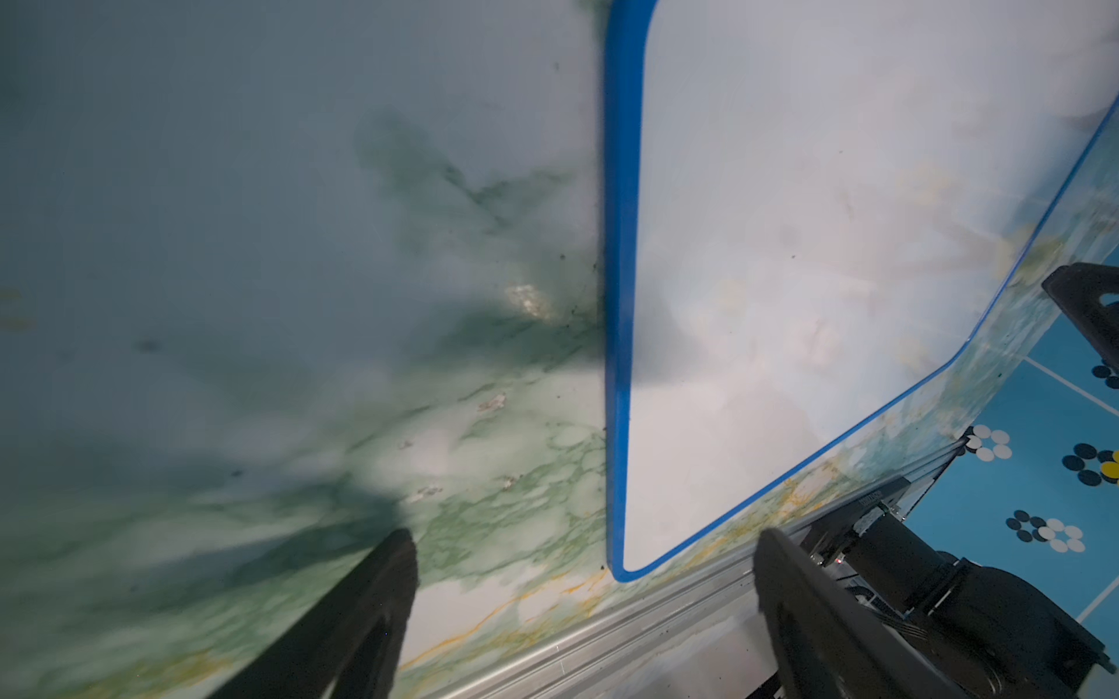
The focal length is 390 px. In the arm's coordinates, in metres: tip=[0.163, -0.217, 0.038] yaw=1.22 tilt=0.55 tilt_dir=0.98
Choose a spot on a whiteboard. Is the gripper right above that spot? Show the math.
Whiteboard: at (817, 272)
Where the gripper would land: (527, 466)
Error right in the picture ≈ 0.110 m
Error up in the picture ≈ 0.035 m
Picture right, in the arm's axes = (cos(yaw), sin(yaw)) = (cos(1.22), sin(1.22)) = (0.344, 0.939)
Picture up, in the arm's axes = (-sin(yaw), cos(yaw)) = (-0.939, 0.344)
Move = error right · picture right + error up · picture up = 0.110 · (0.344, 0.939) + 0.035 · (-0.939, 0.344) = (0.005, 0.115) m
New position = tip + move = (0.163, -0.217) + (0.005, 0.115) = (0.168, -0.102) m
Length of the move = √(0.005² + 0.115²) = 0.115 m
Lined up (within 0.02 m)? 0.115 ≥ 0.02, so no
